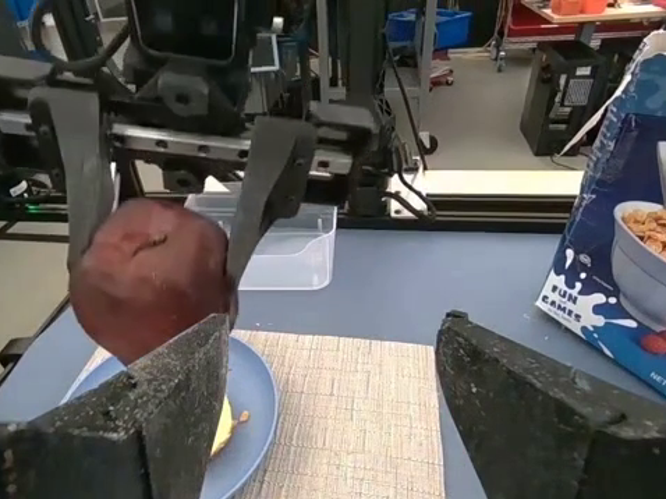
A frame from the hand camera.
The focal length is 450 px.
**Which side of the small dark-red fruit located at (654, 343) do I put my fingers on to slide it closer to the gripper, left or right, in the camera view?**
right

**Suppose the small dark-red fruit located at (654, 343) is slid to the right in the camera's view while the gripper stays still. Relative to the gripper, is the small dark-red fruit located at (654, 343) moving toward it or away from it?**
away from it

